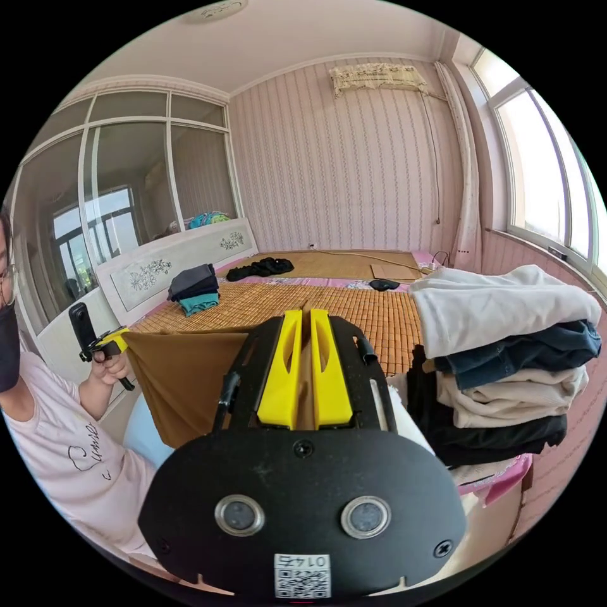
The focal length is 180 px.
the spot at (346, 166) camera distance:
1.40 metres
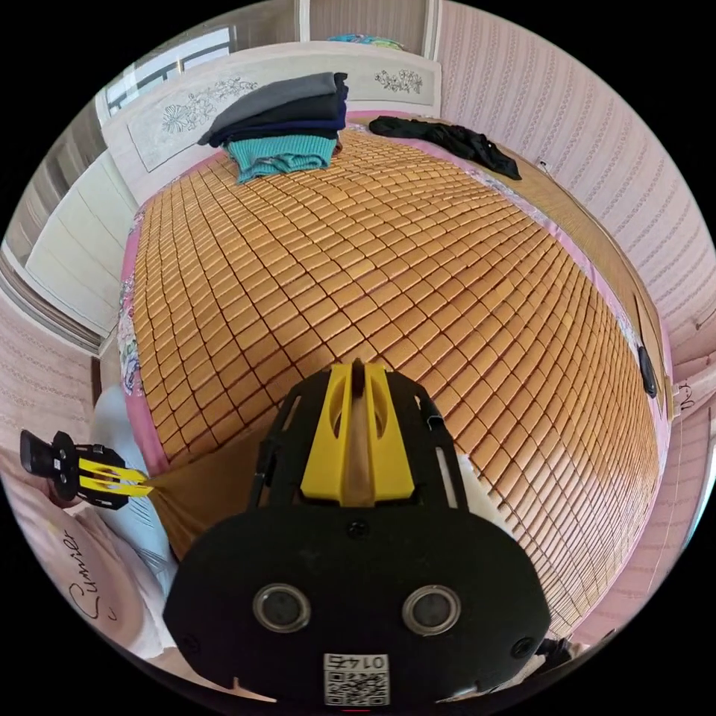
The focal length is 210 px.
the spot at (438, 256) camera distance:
0.26 metres
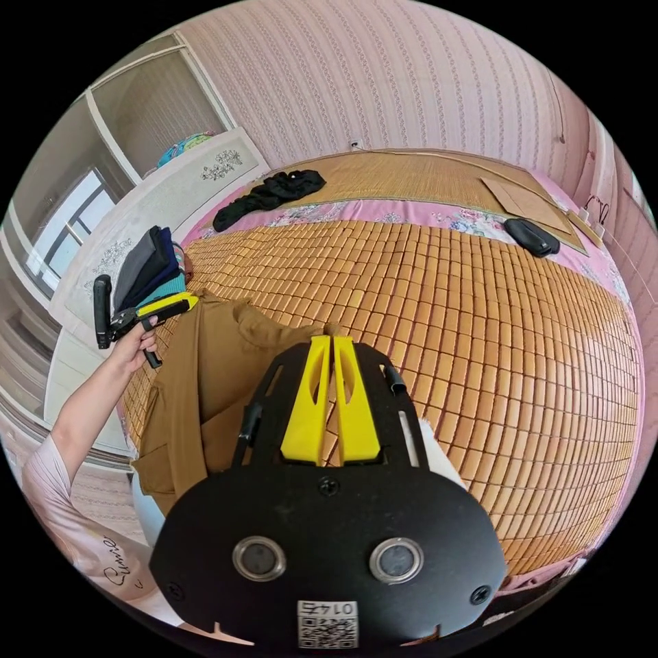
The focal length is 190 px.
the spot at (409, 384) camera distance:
0.23 metres
